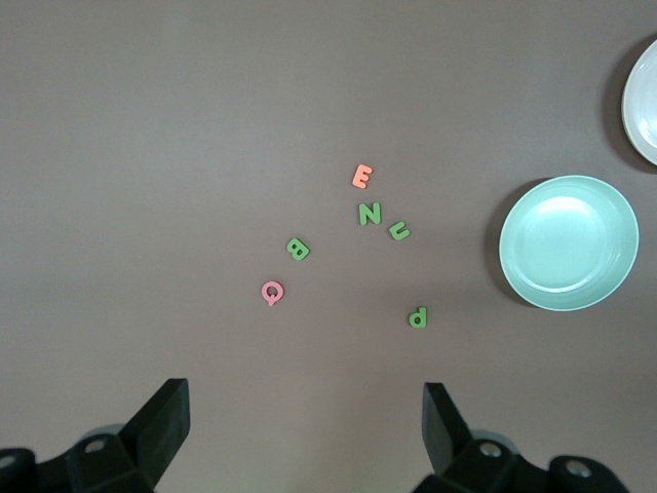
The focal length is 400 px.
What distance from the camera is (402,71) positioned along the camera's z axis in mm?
567

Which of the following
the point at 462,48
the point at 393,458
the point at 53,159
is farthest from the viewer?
the point at 393,458

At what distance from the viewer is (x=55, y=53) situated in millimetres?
580

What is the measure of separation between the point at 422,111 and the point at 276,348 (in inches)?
16.75

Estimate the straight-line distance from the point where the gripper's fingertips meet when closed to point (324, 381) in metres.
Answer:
0.503

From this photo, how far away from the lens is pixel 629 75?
21.21 inches

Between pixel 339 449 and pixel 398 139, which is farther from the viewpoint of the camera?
pixel 339 449

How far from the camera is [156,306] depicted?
0.635m

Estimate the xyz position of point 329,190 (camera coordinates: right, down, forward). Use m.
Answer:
(-0.004, -0.090, 0.597)

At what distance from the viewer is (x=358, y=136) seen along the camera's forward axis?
0.583 m

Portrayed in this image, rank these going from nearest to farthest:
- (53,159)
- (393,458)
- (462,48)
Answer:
(462,48)
(53,159)
(393,458)

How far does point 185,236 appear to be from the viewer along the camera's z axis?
0.616 metres

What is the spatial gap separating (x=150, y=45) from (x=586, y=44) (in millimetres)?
621

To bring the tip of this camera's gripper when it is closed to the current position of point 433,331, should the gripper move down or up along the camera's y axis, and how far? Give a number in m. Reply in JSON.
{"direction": "down", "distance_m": 0.064}

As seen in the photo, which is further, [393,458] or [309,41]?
[393,458]

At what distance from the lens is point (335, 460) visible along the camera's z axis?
2.185 feet

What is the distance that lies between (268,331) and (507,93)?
504mm

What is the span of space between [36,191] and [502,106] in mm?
716

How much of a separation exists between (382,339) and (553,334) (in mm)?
268

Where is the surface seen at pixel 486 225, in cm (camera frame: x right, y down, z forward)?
(23.2, -3.8, 59.6)

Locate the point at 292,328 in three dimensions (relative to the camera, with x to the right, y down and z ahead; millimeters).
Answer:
(-63, 122, 633)

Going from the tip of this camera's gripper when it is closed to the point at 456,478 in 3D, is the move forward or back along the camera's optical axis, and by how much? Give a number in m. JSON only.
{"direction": "back", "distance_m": 0.073}

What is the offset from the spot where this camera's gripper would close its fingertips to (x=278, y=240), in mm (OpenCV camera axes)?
(-71, -78, 447)

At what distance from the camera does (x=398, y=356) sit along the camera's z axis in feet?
2.078

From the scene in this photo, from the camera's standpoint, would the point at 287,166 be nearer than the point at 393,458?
Yes

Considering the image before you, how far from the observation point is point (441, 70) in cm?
56.5

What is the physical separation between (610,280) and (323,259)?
42.6 cm
